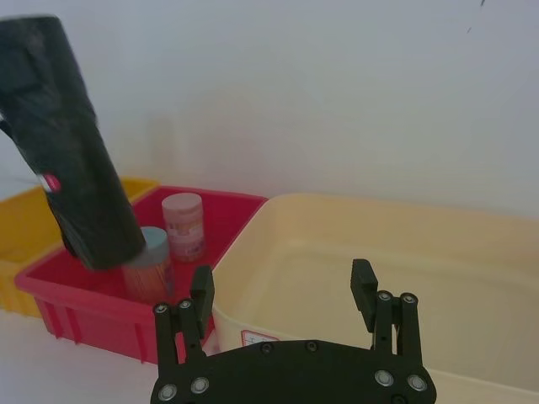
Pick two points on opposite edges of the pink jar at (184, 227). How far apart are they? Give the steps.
Physical size ≈ 8.8 cm
Edges: (180, 192), (189, 261)
Size in pixels = √((189 − 180)² + (261 − 192)²) = 70 px
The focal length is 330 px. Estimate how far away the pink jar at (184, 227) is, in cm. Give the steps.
Depth = focal length × physical size / size in pixels = 330 × 8.8 / 70 = 41.5 cm
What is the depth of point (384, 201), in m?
0.415
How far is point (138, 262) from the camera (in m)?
0.318
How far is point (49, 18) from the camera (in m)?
0.182
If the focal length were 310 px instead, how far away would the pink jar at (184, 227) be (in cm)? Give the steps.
Depth = focal length × physical size / size in pixels = 310 × 8.8 / 70 = 39.0 cm
